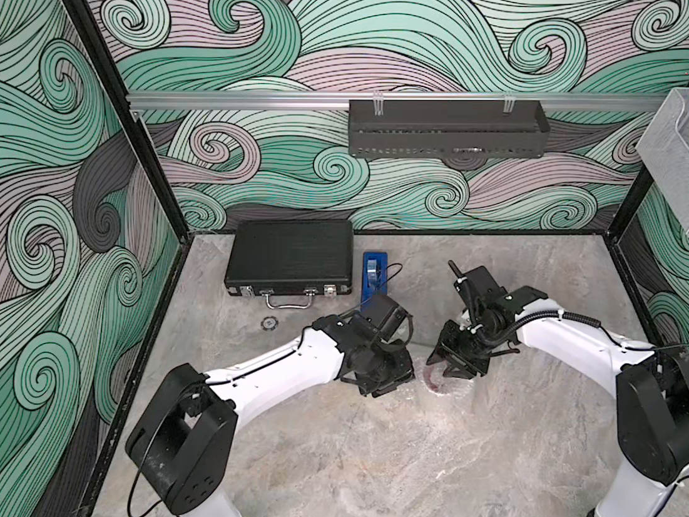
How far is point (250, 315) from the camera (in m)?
1.067
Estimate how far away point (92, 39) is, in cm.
86.2
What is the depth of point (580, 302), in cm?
109.0
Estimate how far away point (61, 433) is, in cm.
80.8
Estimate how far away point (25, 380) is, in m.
0.728
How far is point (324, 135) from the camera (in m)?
1.066
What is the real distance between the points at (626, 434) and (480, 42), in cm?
74.6
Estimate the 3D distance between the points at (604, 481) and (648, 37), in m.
0.844
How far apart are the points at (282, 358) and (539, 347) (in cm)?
34.5
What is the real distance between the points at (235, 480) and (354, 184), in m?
0.722
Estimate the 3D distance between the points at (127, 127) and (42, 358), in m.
0.523
